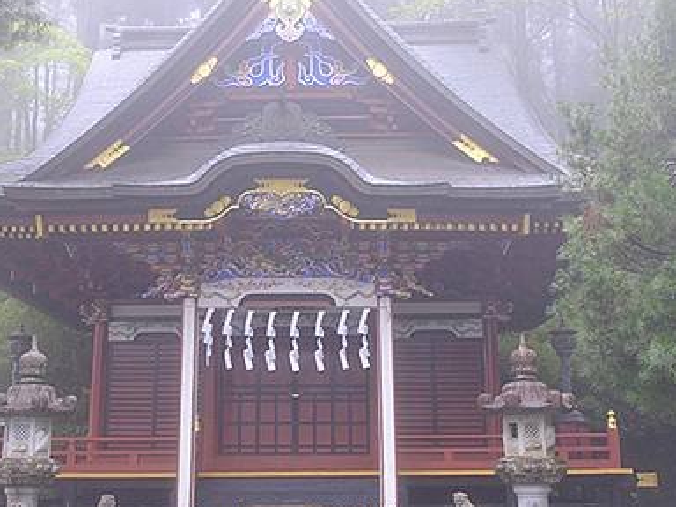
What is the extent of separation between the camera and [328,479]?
11707 mm

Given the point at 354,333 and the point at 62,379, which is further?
the point at 62,379

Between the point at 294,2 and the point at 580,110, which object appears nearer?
the point at 580,110

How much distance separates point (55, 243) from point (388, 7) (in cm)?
2580

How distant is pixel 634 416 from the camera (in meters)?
19.0

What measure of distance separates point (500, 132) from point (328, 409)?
4.59m

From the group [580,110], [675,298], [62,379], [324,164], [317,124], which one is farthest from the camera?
[62,379]

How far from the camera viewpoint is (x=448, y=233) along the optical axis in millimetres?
11519

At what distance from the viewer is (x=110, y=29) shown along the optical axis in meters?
19.9

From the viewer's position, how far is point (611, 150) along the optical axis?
8.83 meters

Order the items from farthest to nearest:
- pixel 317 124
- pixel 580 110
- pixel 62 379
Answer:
pixel 62 379
pixel 317 124
pixel 580 110

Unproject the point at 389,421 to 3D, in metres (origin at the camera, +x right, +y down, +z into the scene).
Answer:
(0.62, 2.02, 11.10)

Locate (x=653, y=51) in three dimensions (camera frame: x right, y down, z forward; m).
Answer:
(3.01, -1.93, 8.90)

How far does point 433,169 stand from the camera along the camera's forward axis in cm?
1228

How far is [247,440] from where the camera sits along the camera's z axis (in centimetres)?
1311

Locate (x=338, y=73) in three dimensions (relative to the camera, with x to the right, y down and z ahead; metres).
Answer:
(0.01, -2.60, 13.22)

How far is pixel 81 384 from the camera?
68.2 feet

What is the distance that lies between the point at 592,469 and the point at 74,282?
307 inches

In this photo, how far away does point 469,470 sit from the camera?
37.2 ft

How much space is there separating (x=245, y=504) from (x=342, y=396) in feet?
7.66

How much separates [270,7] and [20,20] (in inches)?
135

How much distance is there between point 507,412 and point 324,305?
3.71 meters

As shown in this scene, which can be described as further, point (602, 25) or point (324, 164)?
point (602, 25)
